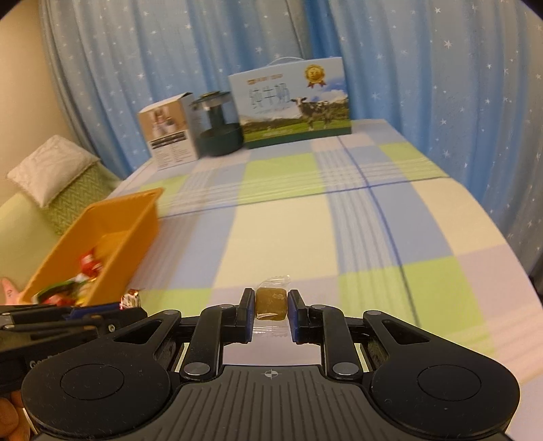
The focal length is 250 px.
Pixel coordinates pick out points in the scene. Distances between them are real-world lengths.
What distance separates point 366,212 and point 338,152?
0.724 feet

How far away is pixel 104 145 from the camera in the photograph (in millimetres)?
1230

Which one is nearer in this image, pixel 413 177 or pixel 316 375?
pixel 316 375

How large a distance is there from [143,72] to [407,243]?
1.169 m

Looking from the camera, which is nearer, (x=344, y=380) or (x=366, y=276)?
(x=344, y=380)

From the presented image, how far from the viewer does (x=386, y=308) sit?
8.85 inches

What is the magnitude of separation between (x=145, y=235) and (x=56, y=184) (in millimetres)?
1027

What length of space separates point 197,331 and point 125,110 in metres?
1.399

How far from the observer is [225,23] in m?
0.642

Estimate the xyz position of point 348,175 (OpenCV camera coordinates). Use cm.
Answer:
(13.8, -10.5, 42.8)

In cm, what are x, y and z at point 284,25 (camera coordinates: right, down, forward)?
(4.0, -60.2, 54.6)

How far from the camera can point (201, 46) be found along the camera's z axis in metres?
0.722

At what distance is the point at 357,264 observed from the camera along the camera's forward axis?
27.8 centimetres

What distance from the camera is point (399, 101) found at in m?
0.638

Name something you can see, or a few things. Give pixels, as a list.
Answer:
- tray (136, 217)
- cushion (51, 170)

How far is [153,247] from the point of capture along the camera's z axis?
1.272 feet

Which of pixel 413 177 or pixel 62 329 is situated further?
pixel 413 177

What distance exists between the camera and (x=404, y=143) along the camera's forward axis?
49.8 centimetres
